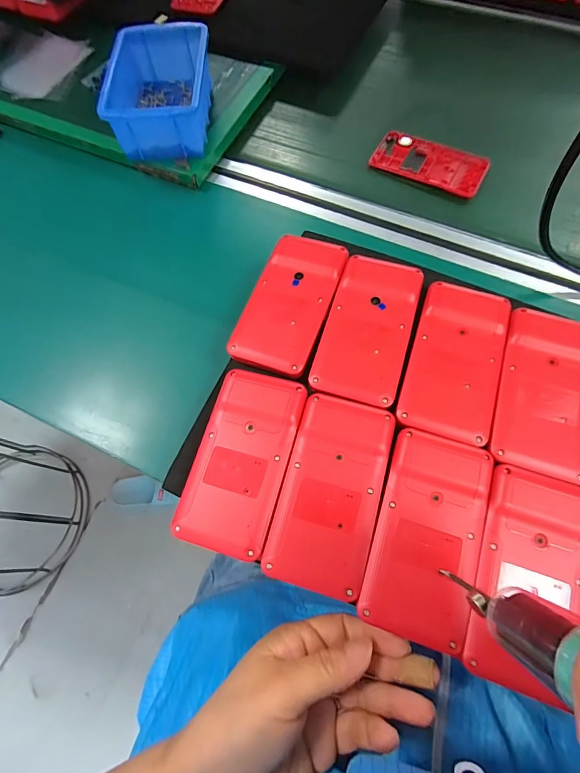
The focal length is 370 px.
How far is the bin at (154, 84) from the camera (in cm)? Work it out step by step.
Edges: (152, 23), (152, 161)
True size ≈ 14.7 cm
Size in the image = 161 - 23 = 138 px
Distance from the camera = focal length × true size / size in the image = 370 × 14.7 / 138 = 39.4 cm
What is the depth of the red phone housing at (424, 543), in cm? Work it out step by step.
Edges: (456, 442), (410, 641)
True size ≈ 12.5 cm
Size in the image = √((456 - 410)² + (641 - 442)²) = 204 px
Distance from the camera = focal length × true size / size in the image = 370 × 12.5 / 204 = 22.7 cm
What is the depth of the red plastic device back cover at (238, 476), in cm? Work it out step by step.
Edges: (266, 374), (211, 550)
True size ≈ 12.5 cm
Size in the image = √((266 - 211)² + (550 - 374)²) = 184 px
Distance from the camera = focal length × true size / size in the image = 370 × 12.5 / 184 = 25.1 cm
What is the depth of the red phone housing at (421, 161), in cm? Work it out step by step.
Edges: (376, 146), (483, 181)
True size ≈ 12.3 cm
Size in the image = √((483 - 376)² + (181 - 146)²) = 113 px
Distance from the camera = focal length × true size / size in the image = 370 × 12.3 / 113 = 40.3 cm
